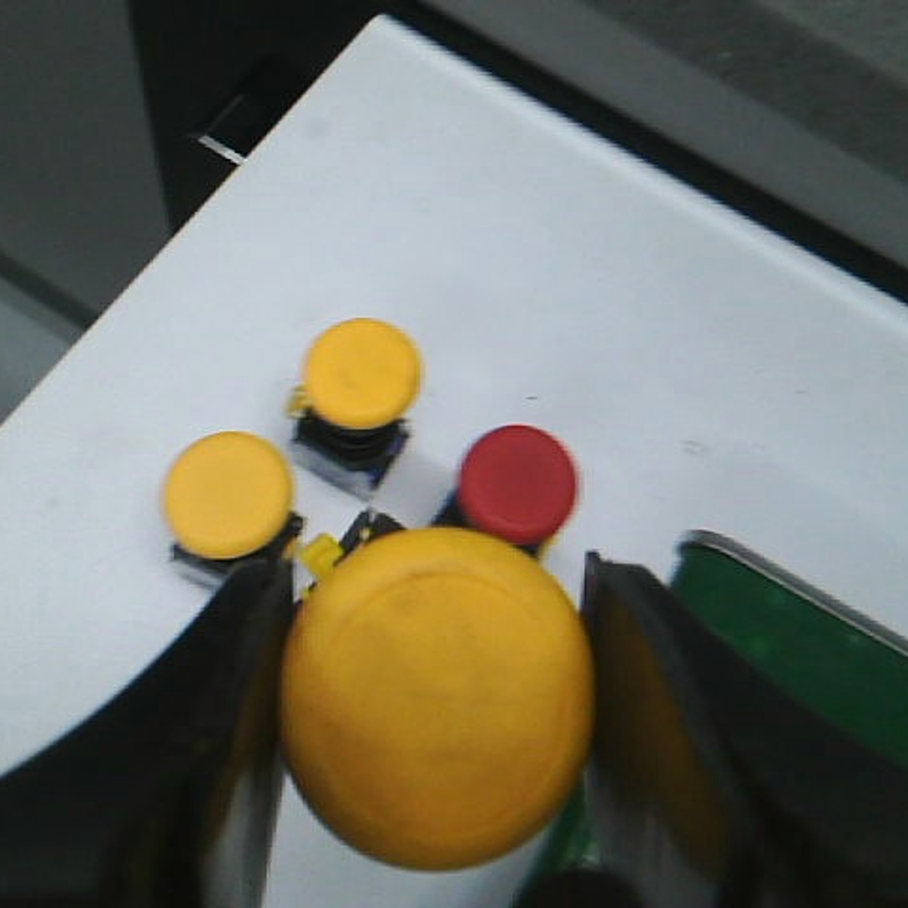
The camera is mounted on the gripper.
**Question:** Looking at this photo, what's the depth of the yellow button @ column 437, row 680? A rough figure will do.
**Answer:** Roughly 0.11m

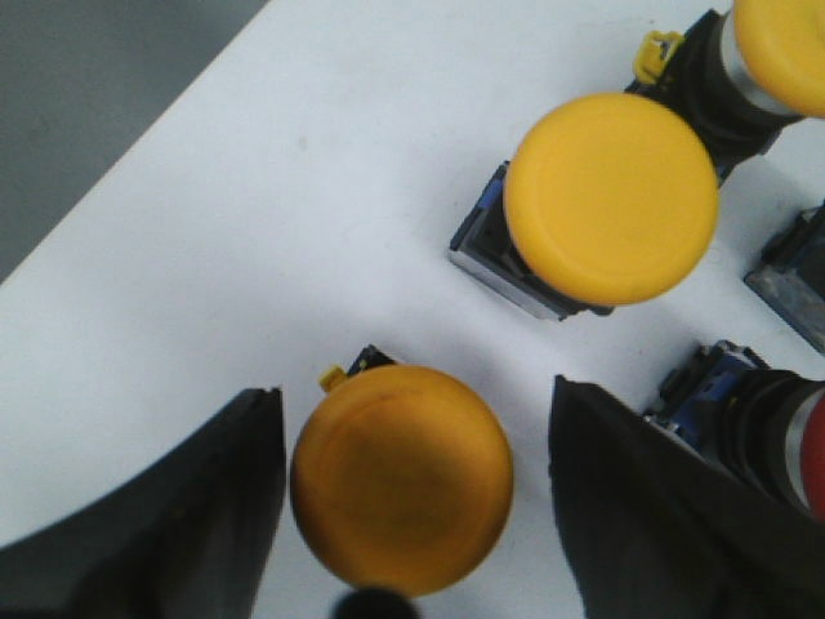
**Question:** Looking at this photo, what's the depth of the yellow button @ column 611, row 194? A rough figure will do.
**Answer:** Roughly 0.11m

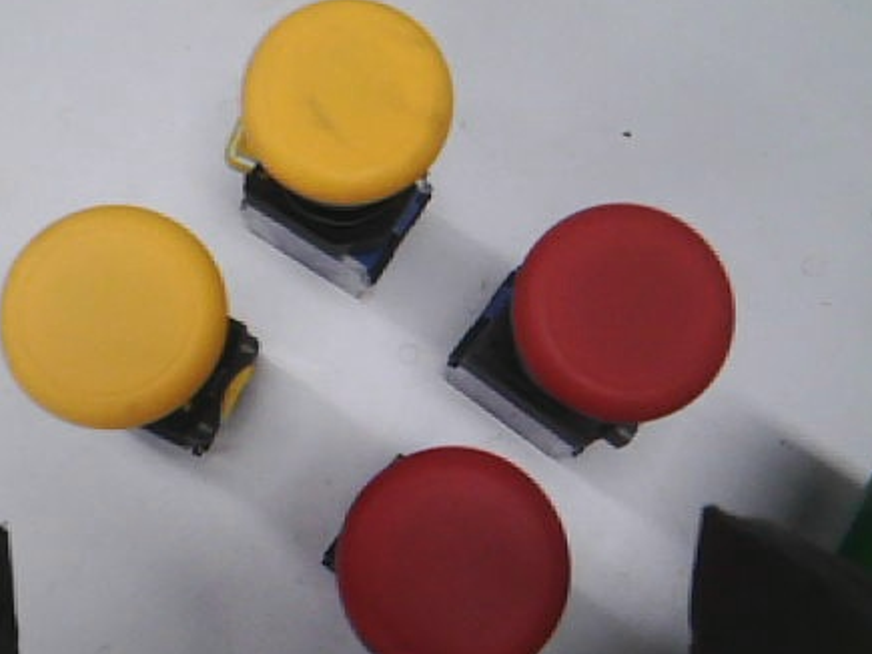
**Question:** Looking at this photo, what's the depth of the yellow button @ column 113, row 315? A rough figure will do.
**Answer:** Roughly 0.16m

